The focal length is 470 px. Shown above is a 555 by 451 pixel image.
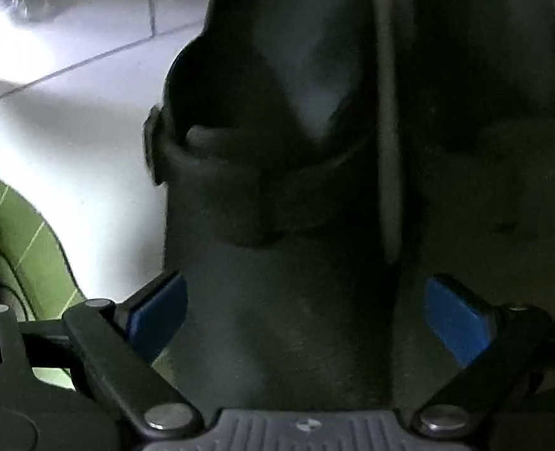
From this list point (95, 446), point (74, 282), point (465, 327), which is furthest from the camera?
point (74, 282)

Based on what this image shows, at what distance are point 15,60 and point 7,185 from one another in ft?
0.318

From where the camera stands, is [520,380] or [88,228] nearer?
[520,380]

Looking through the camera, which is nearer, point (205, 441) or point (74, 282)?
point (205, 441)

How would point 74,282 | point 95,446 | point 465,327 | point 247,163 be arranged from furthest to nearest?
point 74,282, point 247,163, point 465,327, point 95,446

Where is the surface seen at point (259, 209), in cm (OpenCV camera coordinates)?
(-0.6, -0.6, 16.0)

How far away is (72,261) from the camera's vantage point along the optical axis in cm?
29.0

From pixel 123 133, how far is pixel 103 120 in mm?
18

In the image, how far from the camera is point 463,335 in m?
0.104

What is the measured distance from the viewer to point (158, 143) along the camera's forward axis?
18.7 centimetres

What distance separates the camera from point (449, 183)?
16.0cm

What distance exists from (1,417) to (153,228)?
0.225 metres

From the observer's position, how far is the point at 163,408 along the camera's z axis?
0.215ft

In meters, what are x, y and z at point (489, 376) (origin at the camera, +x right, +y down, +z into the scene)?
(0.034, 0.026, 0.070)

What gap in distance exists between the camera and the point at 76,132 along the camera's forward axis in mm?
290

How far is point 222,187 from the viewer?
6.27 inches

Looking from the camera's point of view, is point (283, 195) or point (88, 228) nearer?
point (283, 195)

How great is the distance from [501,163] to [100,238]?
9.29 inches

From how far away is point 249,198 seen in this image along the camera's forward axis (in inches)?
6.22

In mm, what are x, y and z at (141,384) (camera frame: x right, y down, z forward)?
(-22, 26, 72)

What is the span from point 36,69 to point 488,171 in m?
0.308

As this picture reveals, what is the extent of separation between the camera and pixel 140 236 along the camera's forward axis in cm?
27.9

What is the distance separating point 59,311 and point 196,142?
196mm
